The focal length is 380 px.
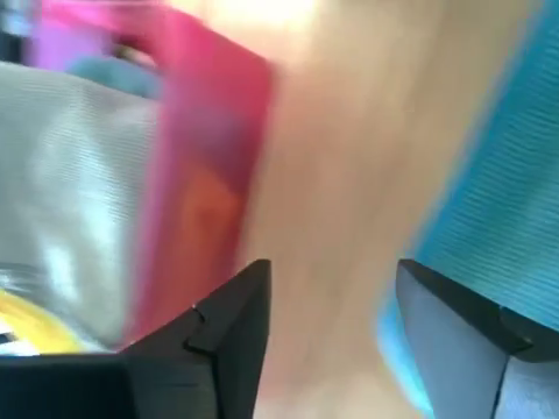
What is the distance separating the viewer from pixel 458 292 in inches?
3.12

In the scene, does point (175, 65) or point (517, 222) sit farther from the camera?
point (175, 65)

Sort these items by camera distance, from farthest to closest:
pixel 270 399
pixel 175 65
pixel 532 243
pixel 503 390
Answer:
pixel 270 399, pixel 175 65, pixel 532 243, pixel 503 390

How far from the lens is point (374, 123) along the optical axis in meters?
0.16

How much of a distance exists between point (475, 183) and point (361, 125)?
0.06 metres

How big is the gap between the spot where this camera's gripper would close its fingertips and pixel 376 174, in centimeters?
6.9

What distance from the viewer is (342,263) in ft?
0.58

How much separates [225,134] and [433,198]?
10.6 cm

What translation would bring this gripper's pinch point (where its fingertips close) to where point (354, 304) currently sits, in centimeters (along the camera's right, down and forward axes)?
(1.7, 2.4, 6.5)

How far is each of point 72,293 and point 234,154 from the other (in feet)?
0.38

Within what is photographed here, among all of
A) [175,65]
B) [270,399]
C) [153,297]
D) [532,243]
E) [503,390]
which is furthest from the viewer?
[270,399]

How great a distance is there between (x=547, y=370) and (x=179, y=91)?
15.8 cm

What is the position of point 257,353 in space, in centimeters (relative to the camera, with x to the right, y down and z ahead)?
(-0.5, 3.3, 8.7)

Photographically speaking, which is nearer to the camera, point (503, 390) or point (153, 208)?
point (503, 390)

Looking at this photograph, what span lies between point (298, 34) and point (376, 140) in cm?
7.3

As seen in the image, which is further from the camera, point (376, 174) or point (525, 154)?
point (376, 174)

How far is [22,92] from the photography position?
0.21 metres

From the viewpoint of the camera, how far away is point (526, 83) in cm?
12.0

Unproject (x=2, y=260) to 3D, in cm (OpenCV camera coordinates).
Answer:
(-15.8, 2.9, 22.5)

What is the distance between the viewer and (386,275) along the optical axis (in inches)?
6.35

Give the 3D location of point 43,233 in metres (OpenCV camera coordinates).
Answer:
(-0.130, 0.013, 0.216)

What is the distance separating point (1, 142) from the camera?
21.4 cm

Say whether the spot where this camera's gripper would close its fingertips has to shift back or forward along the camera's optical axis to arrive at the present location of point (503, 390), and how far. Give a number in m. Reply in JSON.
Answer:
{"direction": "back", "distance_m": 0.051}

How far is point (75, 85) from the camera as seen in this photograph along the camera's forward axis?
0.653ft

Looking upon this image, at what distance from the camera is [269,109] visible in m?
0.21

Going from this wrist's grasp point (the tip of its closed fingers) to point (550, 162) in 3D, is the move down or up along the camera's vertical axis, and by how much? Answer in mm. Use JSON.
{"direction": "up", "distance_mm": 35}
